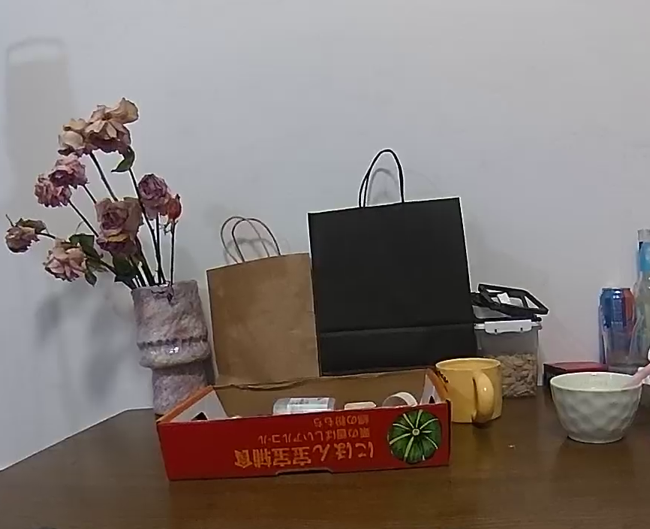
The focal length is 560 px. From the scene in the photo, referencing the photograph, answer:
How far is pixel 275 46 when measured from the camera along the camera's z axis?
105.6 cm

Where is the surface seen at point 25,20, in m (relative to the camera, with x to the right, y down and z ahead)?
(-0.705, -0.666, 1.177)

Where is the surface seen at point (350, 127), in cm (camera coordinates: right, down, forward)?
(5.1, -25.8, 102.6)

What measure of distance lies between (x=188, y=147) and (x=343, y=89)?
1.063 ft

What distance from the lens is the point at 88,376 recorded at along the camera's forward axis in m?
1.126

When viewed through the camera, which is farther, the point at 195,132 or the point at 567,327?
the point at 195,132

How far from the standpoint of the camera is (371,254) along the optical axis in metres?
0.906

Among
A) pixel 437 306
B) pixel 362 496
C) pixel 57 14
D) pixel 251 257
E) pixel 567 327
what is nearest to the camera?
pixel 362 496

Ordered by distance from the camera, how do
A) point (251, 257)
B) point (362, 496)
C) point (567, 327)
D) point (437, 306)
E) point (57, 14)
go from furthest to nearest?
point (57, 14), point (251, 257), point (567, 327), point (437, 306), point (362, 496)

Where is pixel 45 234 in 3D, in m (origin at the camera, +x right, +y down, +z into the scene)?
(-0.560, -0.084, 1.042)

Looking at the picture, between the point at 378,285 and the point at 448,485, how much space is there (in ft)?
1.405

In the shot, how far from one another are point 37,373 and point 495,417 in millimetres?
997

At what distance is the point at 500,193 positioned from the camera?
0.974 metres

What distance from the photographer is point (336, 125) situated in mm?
1030

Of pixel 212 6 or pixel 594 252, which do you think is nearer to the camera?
pixel 594 252

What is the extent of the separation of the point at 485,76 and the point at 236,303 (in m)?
0.633

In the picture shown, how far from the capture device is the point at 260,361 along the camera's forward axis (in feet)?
3.190

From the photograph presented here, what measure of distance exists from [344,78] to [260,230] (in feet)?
1.104

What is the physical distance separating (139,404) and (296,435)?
642 mm

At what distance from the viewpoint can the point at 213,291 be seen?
1036mm

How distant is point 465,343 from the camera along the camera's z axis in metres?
0.864

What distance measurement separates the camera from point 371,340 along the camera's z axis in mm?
898
